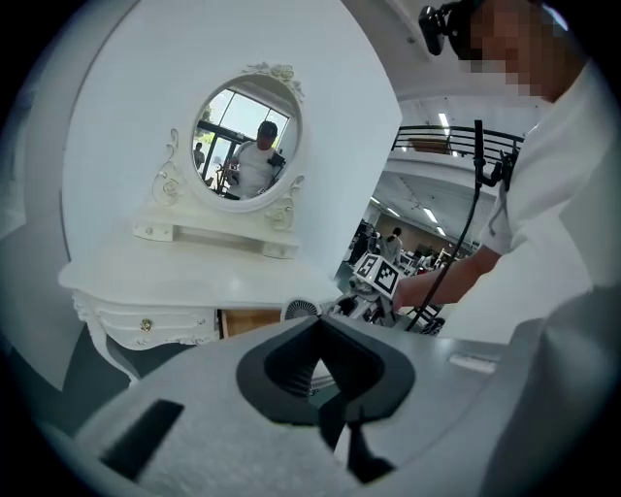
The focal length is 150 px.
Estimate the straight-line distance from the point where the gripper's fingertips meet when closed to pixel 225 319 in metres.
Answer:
0.396

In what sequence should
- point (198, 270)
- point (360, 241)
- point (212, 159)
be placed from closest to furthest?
point (198, 270) → point (212, 159) → point (360, 241)

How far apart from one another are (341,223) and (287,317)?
87.3 cm

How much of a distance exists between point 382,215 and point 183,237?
602.9cm

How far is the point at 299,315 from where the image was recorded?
251 mm

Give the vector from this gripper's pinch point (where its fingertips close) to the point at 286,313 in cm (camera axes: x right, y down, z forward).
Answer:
(-5.7, 6.5, 13.9)

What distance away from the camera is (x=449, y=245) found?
169.40 inches

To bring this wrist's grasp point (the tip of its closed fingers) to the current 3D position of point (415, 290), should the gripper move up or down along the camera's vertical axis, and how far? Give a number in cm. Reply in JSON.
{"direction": "down", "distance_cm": 4.8}

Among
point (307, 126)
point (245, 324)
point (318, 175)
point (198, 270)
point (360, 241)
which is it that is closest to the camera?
point (198, 270)

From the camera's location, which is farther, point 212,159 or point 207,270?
point 212,159

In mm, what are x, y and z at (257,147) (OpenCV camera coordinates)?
(-264, -471, 582)

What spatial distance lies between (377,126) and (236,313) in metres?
1.339

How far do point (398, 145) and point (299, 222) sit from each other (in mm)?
3778

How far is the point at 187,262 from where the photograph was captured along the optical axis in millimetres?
408

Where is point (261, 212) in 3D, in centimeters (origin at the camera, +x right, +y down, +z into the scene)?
(-25.8, -17.4, 68.4)

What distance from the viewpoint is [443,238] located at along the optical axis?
442.9 cm

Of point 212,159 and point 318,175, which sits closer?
point 212,159

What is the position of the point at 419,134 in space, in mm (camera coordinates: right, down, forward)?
(2398, -2573, 2391)

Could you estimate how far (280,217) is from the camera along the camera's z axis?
0.750m

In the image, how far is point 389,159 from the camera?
281.2cm

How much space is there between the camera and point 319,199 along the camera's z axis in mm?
848

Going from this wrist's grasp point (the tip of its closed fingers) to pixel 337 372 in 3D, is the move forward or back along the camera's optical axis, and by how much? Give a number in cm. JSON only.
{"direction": "back", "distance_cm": 2.6}

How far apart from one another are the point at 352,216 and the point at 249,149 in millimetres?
794

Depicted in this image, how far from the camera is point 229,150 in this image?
528 millimetres

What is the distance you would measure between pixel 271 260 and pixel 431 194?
14.476 feet

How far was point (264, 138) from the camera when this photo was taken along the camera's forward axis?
576mm
